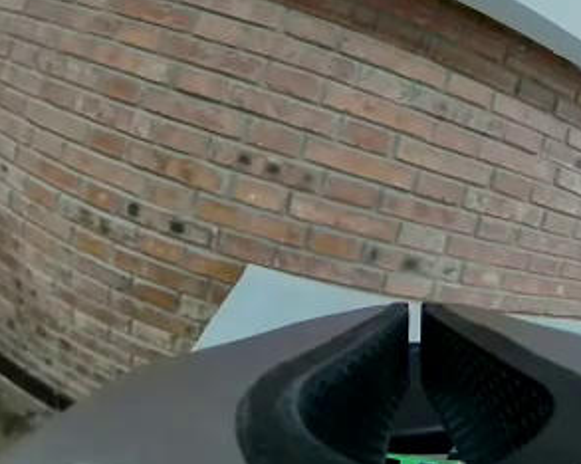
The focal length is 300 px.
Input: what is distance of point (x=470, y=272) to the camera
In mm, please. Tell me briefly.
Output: I'd estimate 626 mm.
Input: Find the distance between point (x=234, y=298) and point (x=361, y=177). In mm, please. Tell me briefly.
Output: The distance is about 327 mm.
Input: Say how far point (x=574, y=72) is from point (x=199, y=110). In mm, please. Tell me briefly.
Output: My estimate is 899 mm.
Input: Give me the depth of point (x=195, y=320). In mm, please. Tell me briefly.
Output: Somewhere near 732 mm.
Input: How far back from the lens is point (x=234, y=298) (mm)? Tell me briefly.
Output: The depth is 555 mm.
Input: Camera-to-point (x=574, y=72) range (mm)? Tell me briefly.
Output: Point (x=574, y=72) sits about 437 mm away.
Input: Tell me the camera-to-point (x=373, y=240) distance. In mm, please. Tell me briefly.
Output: The camera is 629 mm from point (x=373, y=240).
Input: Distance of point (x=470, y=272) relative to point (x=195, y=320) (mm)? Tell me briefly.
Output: Close to 642 mm.
